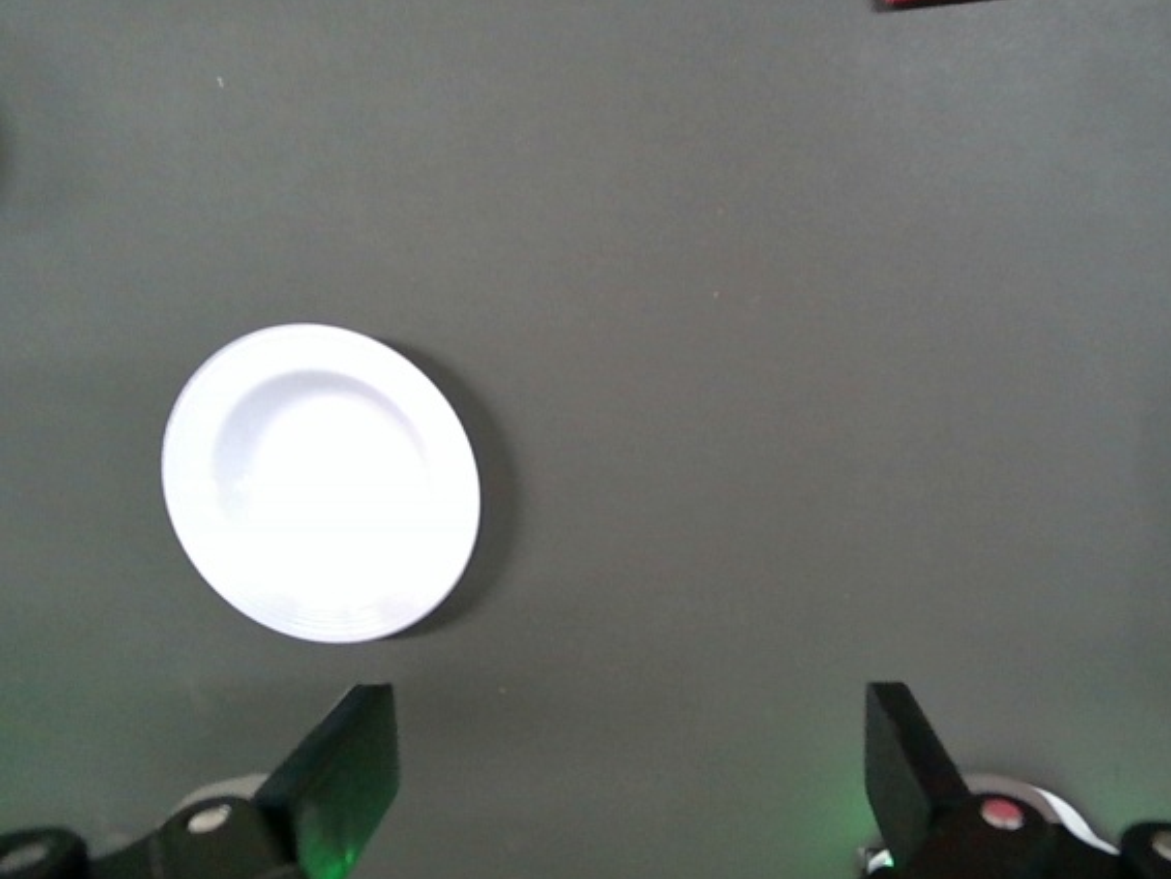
1. Determine the physical width of the pale plate. Measure in cm. Number only.
22.3
